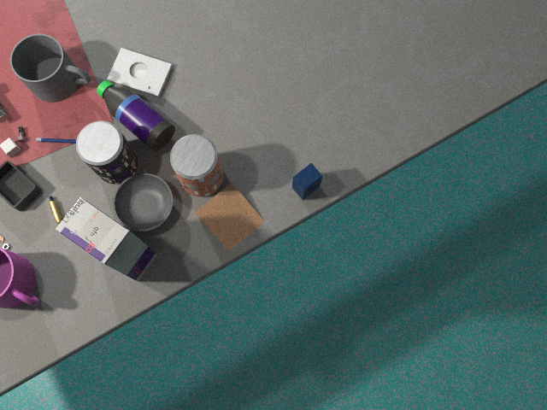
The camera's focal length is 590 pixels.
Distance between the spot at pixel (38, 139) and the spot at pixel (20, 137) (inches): 1.2
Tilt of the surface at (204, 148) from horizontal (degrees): 0
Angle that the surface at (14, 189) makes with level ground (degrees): 0
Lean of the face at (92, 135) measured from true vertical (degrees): 90
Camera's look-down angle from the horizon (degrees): 76
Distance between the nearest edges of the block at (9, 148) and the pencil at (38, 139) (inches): 1.2
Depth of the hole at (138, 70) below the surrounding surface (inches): 0.3
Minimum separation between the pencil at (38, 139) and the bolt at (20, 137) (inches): 0.7
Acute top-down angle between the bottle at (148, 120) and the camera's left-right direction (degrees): 41
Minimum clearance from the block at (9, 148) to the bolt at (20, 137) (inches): 0.2
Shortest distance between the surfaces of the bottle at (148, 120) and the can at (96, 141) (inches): 0.7
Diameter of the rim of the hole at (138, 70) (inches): 1.3
